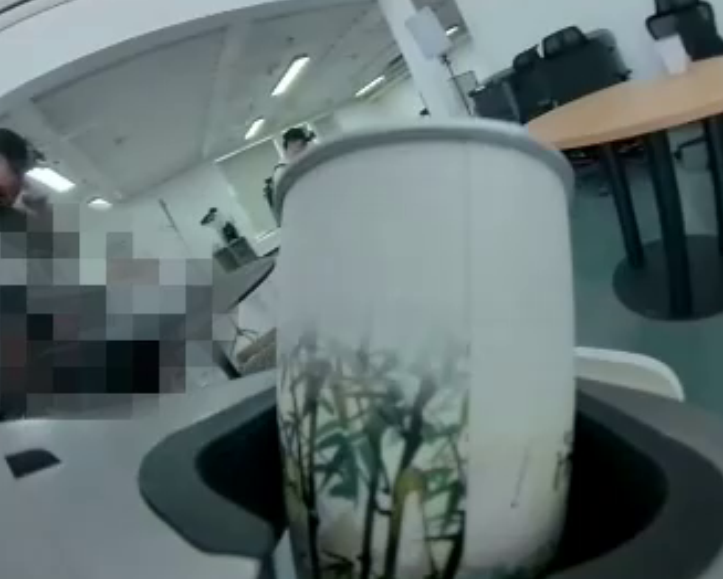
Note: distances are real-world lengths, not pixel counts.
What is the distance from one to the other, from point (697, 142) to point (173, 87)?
4.518 metres

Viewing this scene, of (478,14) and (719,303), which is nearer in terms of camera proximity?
(719,303)

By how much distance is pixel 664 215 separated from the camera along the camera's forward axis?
69.4cm

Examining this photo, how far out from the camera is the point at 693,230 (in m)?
0.993

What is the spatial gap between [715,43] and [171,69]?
4.257m

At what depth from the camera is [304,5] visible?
2141 millimetres

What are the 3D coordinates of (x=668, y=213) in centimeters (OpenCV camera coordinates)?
(85.6, -17.6, 67.7)

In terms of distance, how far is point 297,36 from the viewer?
2.969 m

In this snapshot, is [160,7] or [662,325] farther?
[160,7]

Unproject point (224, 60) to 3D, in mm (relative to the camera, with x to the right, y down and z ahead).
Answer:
(-1479, -2192, 2805)

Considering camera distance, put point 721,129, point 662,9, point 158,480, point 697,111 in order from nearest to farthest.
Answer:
point 158,480, point 697,111, point 721,129, point 662,9

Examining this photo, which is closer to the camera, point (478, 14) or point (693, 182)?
point (693, 182)

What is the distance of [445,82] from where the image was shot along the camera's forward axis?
2.652m

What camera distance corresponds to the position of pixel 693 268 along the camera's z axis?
87.3cm

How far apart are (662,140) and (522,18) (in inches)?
102.07

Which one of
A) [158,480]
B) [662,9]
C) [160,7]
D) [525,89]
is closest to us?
[158,480]

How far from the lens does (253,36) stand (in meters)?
2.625

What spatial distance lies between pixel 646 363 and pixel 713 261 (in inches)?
45.17

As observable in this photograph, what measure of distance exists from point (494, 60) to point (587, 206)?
2.023 metres

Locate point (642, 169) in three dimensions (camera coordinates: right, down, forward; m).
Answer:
(1.852, -0.730, 1.622)

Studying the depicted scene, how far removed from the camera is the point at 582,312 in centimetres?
111.9

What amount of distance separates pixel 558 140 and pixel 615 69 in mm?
1873

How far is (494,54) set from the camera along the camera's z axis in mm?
2582
